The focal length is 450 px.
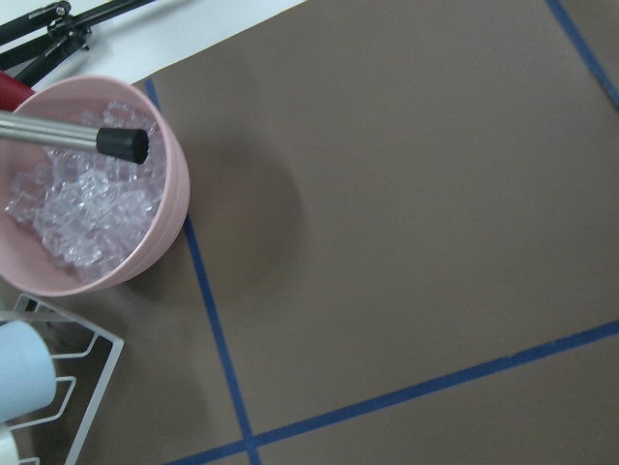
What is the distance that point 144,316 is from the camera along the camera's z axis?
445 millimetres

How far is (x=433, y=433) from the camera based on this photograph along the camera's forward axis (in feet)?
1.187

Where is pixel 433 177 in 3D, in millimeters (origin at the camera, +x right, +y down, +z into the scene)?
(110, -51, 400)

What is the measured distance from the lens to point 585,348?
34.7 cm

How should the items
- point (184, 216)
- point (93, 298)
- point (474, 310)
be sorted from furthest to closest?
point (93, 298) > point (184, 216) > point (474, 310)

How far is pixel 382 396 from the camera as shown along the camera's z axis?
0.377m

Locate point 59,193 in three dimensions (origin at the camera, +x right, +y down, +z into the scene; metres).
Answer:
(-0.232, -0.039, 0.417)

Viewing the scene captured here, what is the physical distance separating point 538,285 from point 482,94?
17.4cm

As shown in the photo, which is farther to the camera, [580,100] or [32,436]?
[32,436]

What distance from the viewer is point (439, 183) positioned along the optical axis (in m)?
0.398

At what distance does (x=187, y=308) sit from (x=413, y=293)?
0.703 ft

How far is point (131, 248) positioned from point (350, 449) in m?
0.254

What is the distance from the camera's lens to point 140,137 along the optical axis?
38.5cm

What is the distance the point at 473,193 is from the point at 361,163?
103 mm

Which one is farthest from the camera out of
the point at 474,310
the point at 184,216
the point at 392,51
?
the point at 392,51

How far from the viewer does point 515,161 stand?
0.386 meters

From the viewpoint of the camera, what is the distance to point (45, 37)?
0.620 meters

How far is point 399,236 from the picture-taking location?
0.398m

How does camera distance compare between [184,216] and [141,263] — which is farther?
[184,216]

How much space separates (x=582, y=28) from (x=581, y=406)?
1.042 feet

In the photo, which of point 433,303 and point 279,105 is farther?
point 279,105

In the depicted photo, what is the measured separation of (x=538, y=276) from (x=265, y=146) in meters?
0.272

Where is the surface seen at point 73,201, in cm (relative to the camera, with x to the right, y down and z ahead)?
(-21.7, -3.0, 41.3)
